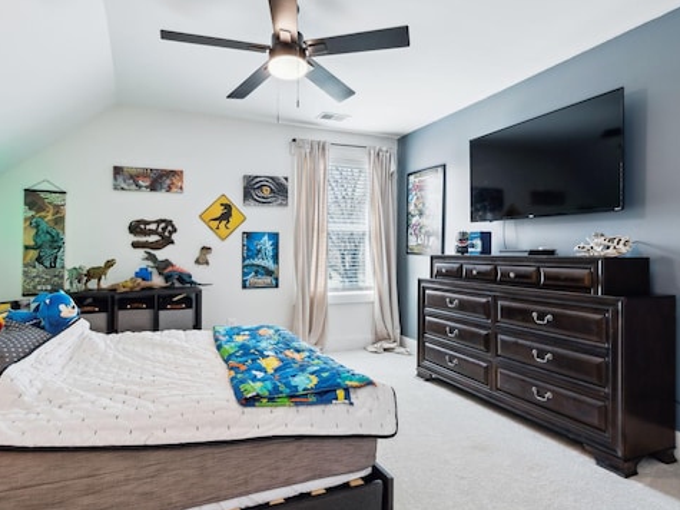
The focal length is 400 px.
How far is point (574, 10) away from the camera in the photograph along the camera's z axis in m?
2.56

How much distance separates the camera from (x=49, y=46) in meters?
2.32

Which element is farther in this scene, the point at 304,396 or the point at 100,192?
the point at 100,192

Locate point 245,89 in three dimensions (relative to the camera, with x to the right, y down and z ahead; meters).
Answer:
(-0.65, -1.12, 2.70)

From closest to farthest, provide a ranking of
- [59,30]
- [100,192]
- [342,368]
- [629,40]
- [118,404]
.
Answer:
[118,404] → [342,368] → [59,30] → [629,40] → [100,192]

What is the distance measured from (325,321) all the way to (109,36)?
11.0ft

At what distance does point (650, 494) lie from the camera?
211cm

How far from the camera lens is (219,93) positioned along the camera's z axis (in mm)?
3716

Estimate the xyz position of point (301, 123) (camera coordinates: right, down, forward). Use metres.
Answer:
(-0.46, -1.51, 4.63)

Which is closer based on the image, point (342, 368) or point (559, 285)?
point (342, 368)

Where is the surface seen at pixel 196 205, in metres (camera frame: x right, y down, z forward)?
(-1.55, -0.53, 4.24)

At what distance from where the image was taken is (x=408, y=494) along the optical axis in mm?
2026

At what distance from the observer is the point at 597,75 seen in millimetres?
2996

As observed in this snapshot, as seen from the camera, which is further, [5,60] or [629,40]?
[629,40]

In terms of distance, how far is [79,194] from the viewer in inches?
149

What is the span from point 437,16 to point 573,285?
189 cm

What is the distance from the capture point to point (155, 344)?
2.37 meters

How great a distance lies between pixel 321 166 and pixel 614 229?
9.69 ft

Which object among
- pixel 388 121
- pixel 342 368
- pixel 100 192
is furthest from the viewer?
pixel 388 121

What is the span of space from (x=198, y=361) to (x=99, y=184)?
276cm

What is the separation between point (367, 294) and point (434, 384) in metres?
1.57

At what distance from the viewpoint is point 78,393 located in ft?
4.88

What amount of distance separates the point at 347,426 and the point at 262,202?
335 cm
